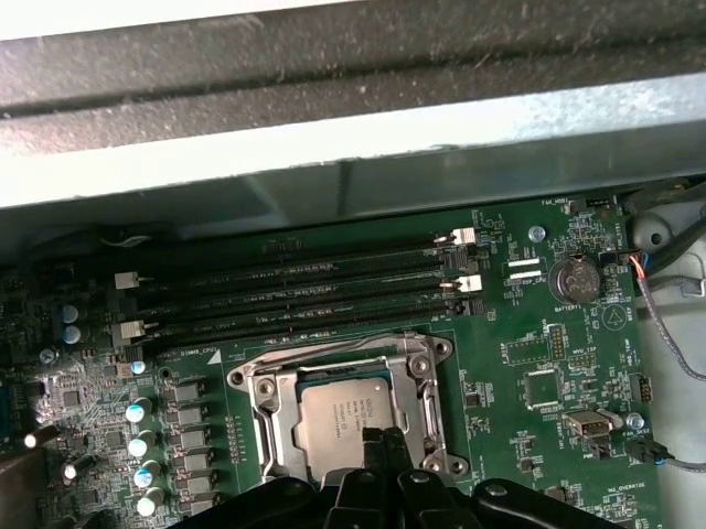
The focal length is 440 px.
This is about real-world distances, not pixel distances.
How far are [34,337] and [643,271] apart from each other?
0.888ft

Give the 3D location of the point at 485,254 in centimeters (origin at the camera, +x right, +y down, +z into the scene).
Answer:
(6.2, -0.7, 20.4)

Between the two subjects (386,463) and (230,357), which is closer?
(386,463)

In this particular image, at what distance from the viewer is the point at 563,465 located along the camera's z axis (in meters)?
0.205

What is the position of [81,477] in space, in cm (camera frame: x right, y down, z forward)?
(-12.3, 9.4, 19.4)

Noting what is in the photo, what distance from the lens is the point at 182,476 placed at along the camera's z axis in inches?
7.71

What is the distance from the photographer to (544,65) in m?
0.053

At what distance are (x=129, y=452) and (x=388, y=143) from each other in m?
0.202

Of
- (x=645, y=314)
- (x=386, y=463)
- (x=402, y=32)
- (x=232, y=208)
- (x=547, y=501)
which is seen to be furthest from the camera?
(x=645, y=314)

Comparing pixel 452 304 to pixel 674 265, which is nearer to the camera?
pixel 452 304

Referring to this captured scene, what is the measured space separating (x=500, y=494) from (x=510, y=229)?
13.3 cm

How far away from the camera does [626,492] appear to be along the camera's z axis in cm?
20.6

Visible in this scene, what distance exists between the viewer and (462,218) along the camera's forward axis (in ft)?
0.666

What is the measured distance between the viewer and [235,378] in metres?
0.198

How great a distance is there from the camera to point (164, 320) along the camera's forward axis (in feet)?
0.635

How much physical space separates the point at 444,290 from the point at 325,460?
0.092m

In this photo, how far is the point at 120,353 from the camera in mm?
196
